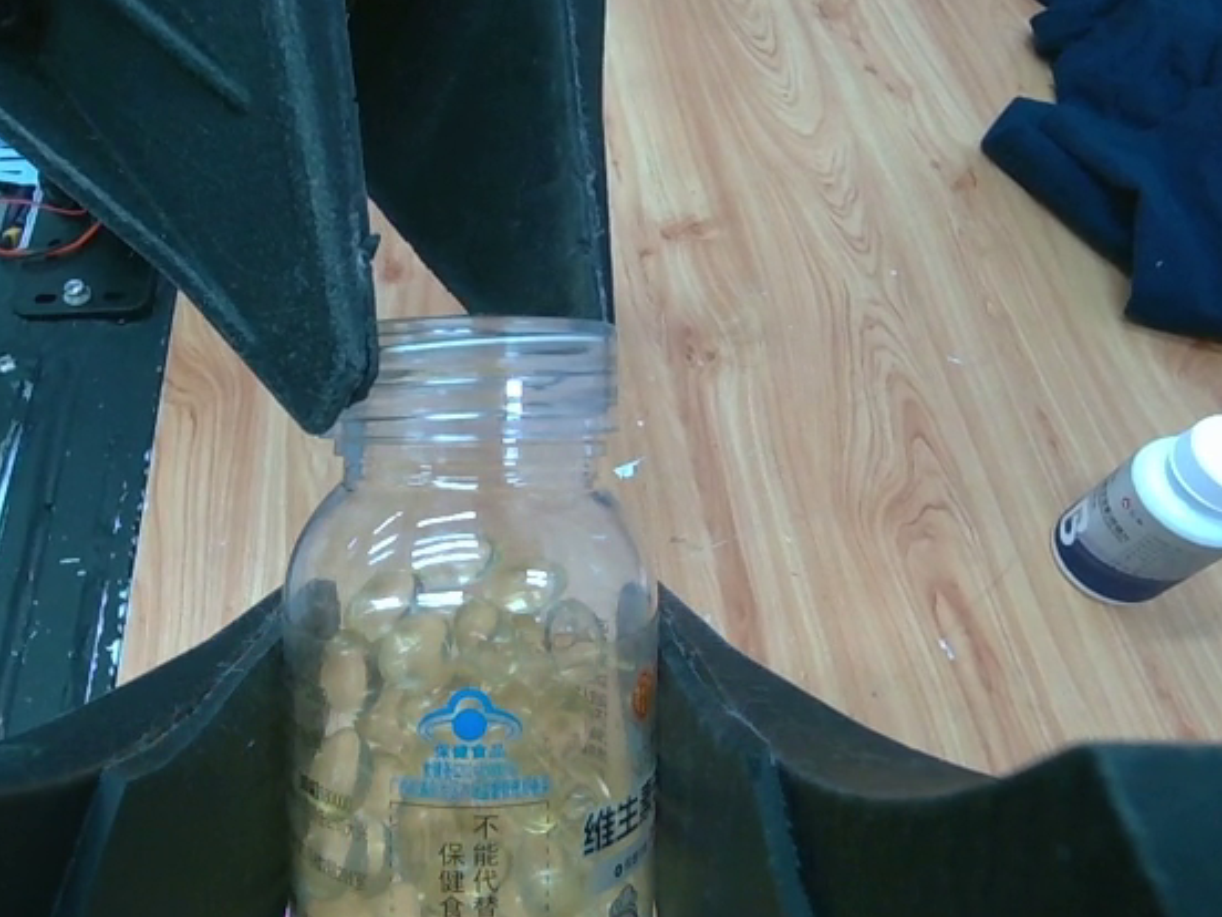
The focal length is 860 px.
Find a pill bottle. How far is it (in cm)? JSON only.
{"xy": [470, 590], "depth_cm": 9.6}
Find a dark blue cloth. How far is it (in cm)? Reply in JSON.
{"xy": [1125, 158], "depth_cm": 47.9}
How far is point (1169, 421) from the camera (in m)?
0.435
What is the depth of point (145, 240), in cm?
10.5
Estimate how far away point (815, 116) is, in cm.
55.0
